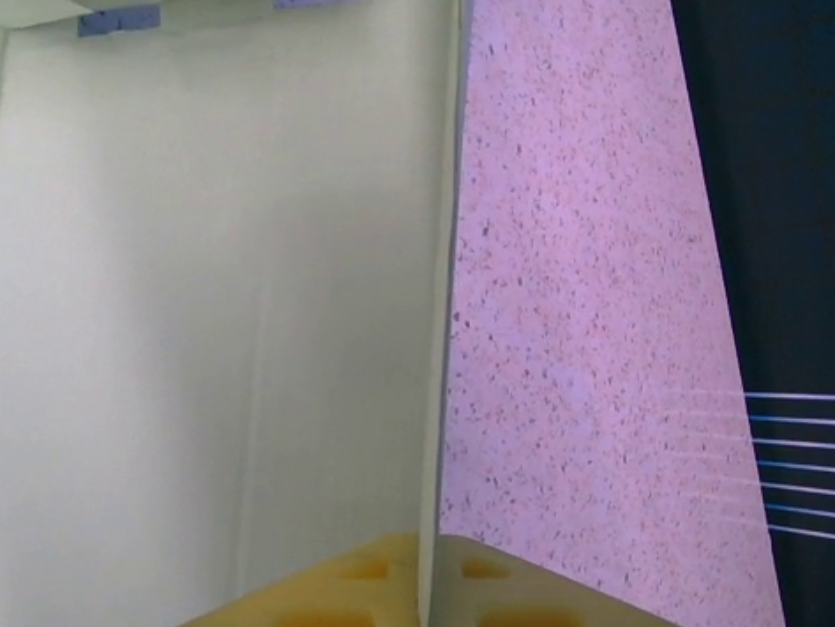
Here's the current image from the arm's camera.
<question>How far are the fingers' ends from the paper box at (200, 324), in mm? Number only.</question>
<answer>75</answer>
